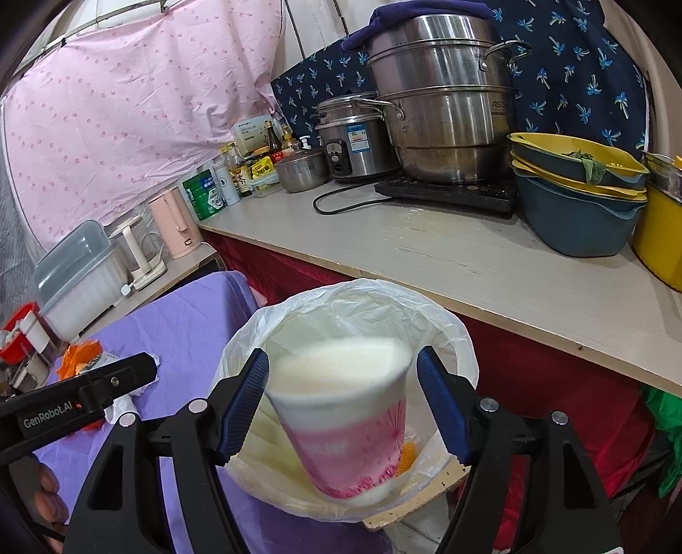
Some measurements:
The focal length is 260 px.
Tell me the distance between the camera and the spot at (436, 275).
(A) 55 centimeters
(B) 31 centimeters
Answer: (B)
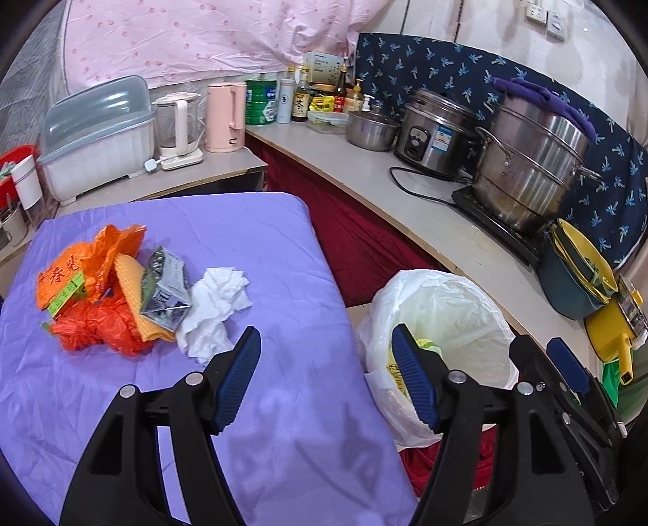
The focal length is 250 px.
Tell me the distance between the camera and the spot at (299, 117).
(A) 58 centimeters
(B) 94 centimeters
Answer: (B)
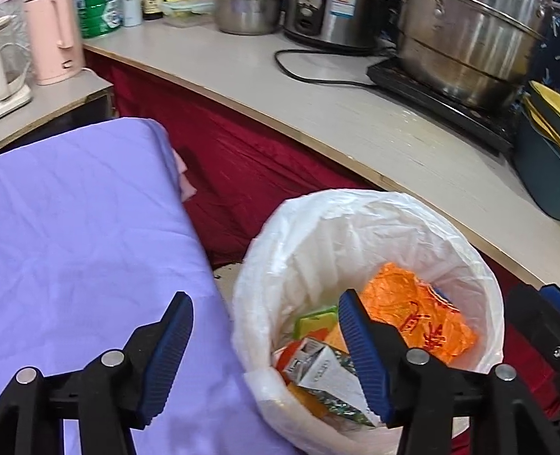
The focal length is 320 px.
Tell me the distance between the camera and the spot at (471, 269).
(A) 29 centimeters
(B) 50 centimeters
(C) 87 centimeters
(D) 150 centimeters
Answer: (A)
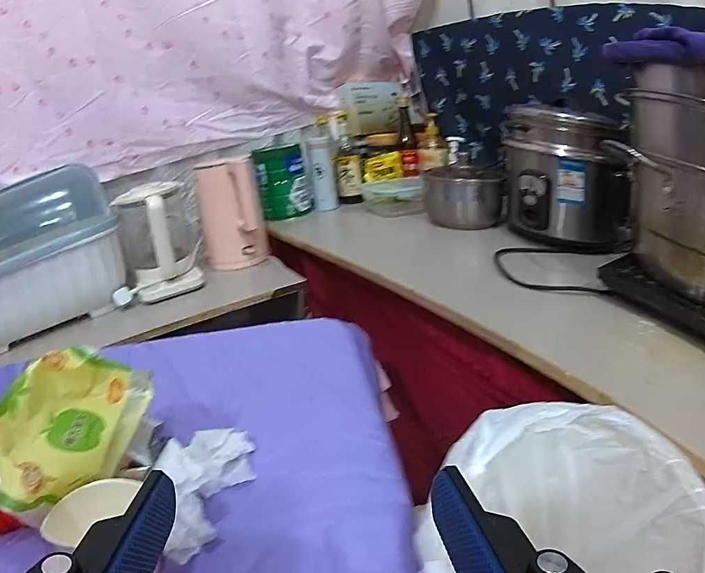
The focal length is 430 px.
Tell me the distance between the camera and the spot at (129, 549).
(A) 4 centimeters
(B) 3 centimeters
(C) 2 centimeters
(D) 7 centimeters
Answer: (D)
